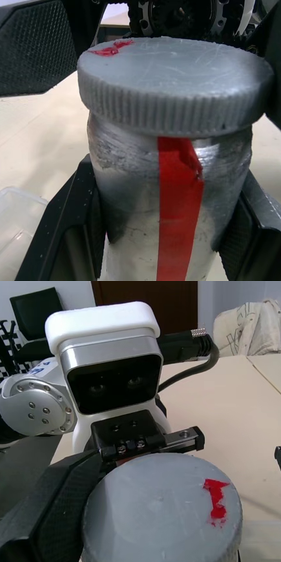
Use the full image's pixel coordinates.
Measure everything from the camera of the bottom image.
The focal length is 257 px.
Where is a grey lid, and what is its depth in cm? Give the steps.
Position in the image: (162, 508)
Edge pixels: (83, 522), (241, 522)
Size in pixels = 241 − 83 = 158 px
Actual size ≈ 4.5 cm
Depth = focal length × actual size / size in pixels = 257 × 4.5 / 158 = 7.3 cm
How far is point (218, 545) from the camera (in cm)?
6.6
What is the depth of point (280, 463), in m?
0.099
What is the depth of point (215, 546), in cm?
6.6
